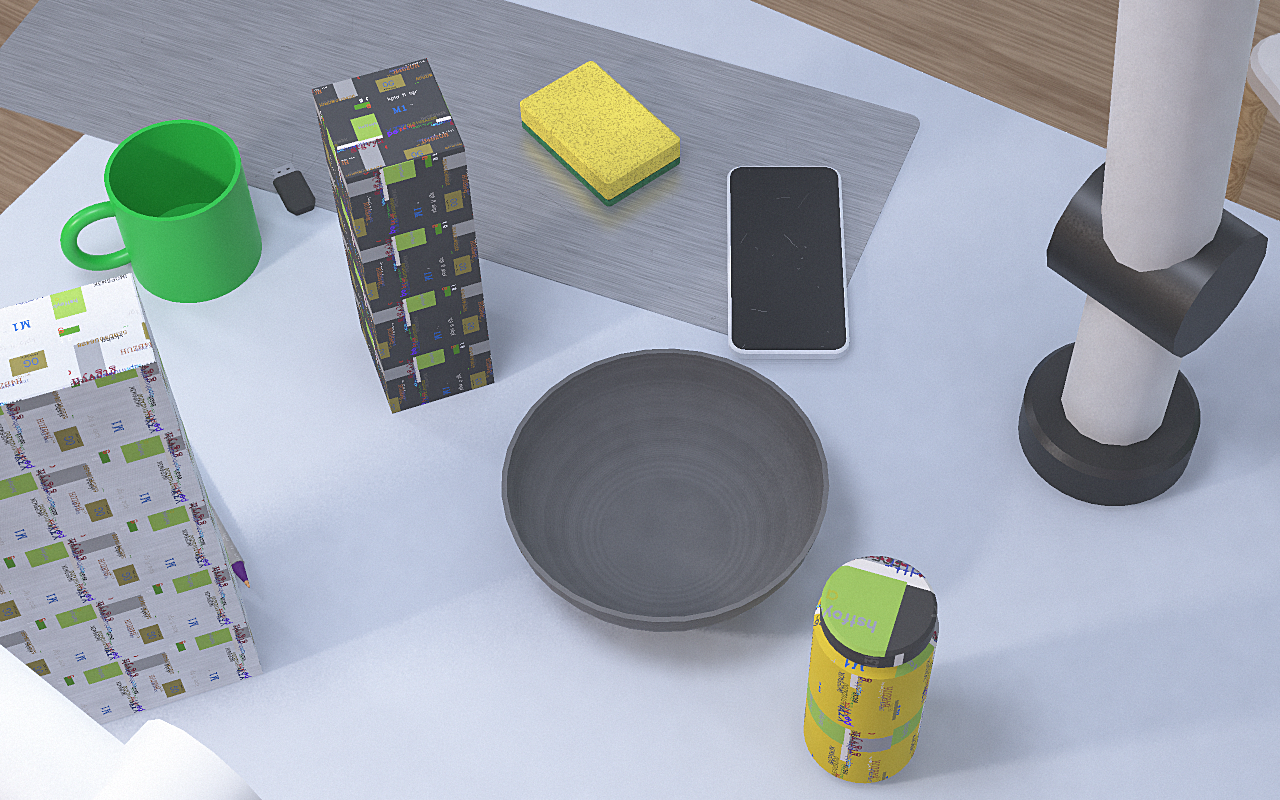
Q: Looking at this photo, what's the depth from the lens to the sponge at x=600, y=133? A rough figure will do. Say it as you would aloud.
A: one hundred thirty-five centimetres
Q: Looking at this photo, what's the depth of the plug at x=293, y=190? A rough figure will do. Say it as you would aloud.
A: one hundred thirty-five centimetres
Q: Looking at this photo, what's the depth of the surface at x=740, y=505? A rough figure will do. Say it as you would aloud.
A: one hundred twenty-one centimetres
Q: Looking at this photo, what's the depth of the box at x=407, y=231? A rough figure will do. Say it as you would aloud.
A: one hundred fourteen centimetres
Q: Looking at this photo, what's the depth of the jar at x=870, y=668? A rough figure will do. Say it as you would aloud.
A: one hundred one centimetres
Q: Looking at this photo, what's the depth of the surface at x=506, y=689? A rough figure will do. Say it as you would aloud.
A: one hundred fifteen centimetres
